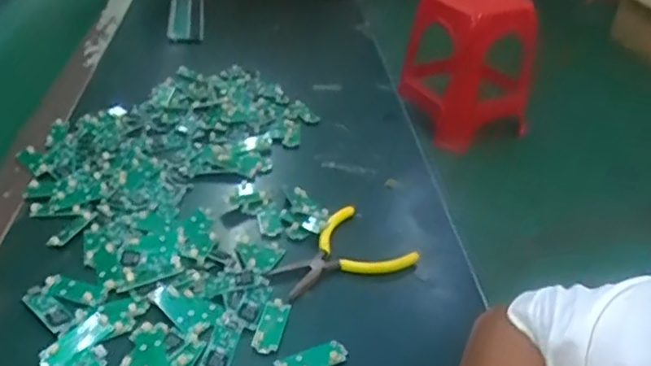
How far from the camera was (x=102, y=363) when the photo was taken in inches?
16.66

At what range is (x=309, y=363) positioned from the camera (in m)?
0.43

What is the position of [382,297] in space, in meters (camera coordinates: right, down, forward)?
(0.047, 0.094, 0.514)

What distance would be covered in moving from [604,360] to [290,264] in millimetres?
272

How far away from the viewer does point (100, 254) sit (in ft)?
1.65

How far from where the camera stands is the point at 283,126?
70.8cm

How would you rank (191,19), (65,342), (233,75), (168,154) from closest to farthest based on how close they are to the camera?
1. (65,342)
2. (168,154)
3. (233,75)
4. (191,19)

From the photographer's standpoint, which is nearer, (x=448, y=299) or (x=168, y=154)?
(x=448, y=299)

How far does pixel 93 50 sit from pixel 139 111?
205 mm

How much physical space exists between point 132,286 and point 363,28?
654 mm

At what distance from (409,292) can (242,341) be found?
0.481 feet

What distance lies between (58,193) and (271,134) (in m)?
0.23

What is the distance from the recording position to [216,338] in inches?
17.53

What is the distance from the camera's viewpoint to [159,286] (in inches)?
18.84

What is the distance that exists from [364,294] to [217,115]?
0.939 feet

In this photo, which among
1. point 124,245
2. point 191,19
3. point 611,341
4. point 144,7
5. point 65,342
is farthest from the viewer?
point 144,7

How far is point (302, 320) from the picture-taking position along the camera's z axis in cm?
47.4

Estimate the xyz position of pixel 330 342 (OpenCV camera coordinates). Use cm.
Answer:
(0.4, 11.6, 45.0)

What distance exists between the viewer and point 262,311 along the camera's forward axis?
474 millimetres

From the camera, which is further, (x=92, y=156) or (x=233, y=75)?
(x=233, y=75)

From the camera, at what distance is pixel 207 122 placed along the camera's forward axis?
0.68 m

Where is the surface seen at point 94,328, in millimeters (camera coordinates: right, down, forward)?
(-164, 103, 442)

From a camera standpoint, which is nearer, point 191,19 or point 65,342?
point 65,342
